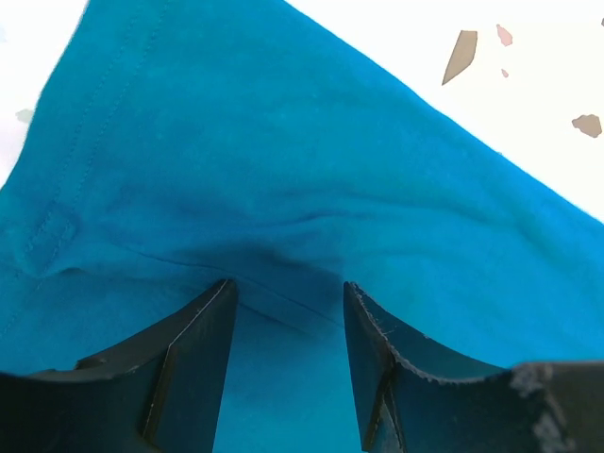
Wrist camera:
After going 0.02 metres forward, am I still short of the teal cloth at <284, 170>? Yes.
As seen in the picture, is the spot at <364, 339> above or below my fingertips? Below.
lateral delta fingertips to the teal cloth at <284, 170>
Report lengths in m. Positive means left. 0.001
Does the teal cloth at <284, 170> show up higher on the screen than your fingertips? Yes.
